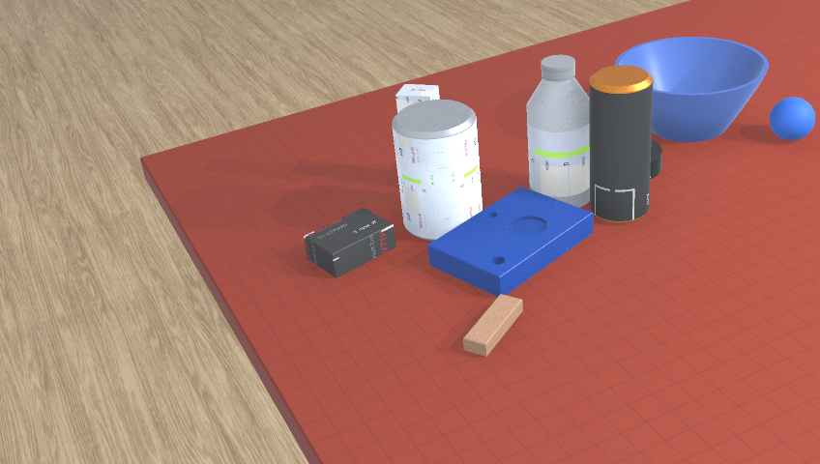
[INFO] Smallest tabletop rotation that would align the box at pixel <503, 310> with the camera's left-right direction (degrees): 59
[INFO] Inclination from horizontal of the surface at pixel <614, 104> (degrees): 90
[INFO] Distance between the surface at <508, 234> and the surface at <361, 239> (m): 0.13
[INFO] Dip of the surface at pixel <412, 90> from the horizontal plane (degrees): 1
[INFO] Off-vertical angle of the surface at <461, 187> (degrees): 0
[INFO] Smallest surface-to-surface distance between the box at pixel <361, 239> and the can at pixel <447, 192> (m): 0.02
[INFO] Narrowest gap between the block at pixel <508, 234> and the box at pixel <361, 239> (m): 0.04
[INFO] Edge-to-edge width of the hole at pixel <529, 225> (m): 0.03
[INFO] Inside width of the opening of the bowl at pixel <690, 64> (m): 0.14
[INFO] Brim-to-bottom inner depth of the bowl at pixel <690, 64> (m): 0.06
